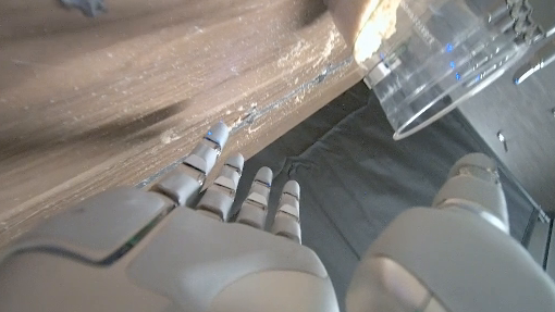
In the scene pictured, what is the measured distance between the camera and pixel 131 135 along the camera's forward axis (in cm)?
17.6

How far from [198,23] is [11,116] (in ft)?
0.303

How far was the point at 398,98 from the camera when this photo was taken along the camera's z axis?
191 millimetres

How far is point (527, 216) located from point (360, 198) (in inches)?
31.69

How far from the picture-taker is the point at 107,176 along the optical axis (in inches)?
7.84

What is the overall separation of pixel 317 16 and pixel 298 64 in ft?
0.247

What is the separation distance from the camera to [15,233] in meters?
0.175

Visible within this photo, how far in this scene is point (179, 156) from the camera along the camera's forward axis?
0.890 ft

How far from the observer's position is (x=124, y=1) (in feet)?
0.325

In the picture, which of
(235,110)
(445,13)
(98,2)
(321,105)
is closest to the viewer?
(98,2)

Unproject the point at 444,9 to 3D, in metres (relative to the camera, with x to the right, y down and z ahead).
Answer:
(0.111, -0.090, 0.166)

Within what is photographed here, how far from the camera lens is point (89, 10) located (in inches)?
3.65

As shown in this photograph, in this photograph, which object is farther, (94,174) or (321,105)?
(321,105)

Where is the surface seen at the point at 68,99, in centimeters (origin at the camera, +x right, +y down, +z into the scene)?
(-9.9, -2.5, 11.6)

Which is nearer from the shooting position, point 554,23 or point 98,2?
point 98,2

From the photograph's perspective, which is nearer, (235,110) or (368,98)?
(235,110)

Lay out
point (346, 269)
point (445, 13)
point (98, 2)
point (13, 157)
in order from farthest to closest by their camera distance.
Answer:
point (346, 269)
point (445, 13)
point (13, 157)
point (98, 2)

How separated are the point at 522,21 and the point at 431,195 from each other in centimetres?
55.9

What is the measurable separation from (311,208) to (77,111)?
0.572m

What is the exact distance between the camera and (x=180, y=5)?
118 millimetres

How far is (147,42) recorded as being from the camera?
0.402 ft

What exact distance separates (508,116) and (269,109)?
6.977 ft

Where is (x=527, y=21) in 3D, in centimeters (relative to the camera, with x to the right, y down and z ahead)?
(38.6, -19.2, 38.5)
